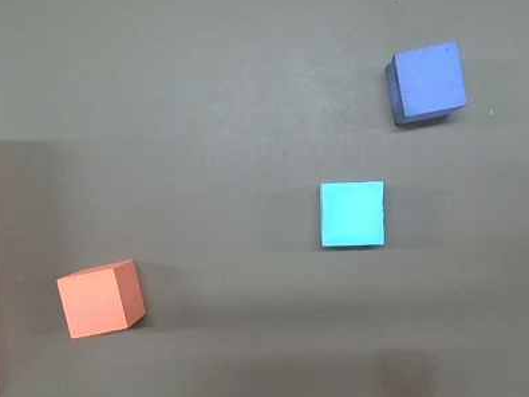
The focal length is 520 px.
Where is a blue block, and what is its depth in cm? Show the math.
Pixel: (422, 77)
Edges: (388, 90), (462, 76)
Size in pixels = sqrt((462 - 388)^2 + (90 - 76)^2) = 75 px
Real size ≈ 7.0 cm
Distance = focal length * real size / size in pixels = 520 * 7.0 / 75 = 48.5 cm
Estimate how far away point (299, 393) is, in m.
0.585
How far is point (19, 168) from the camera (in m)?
0.560
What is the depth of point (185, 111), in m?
0.548
